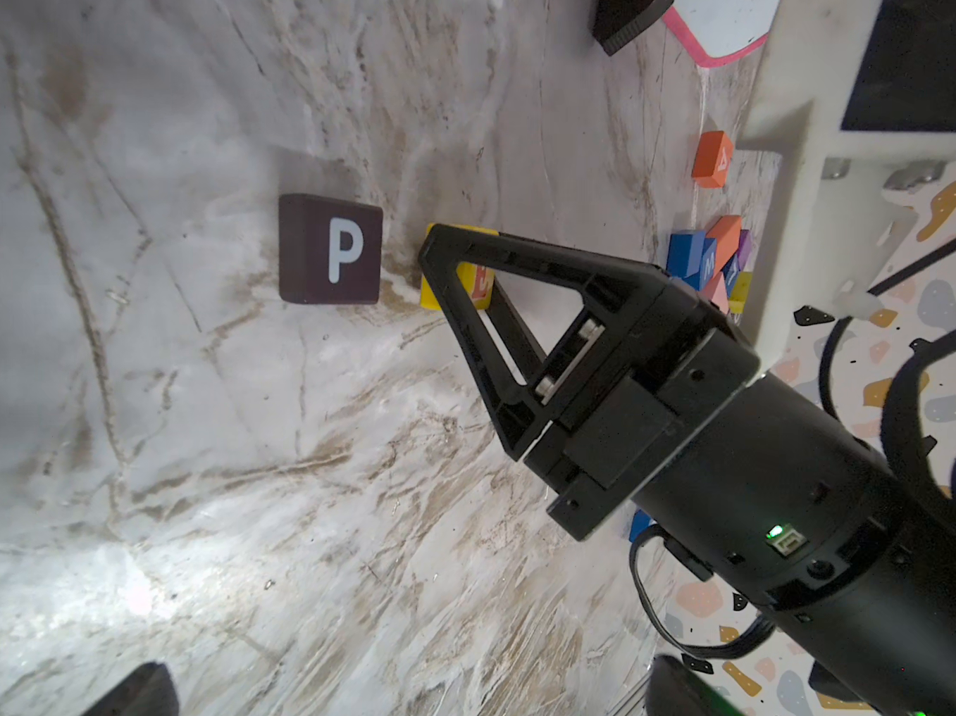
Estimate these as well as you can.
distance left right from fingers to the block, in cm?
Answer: Right by 21.8 cm.
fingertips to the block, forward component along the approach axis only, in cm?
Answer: Approx. 32.1 cm.
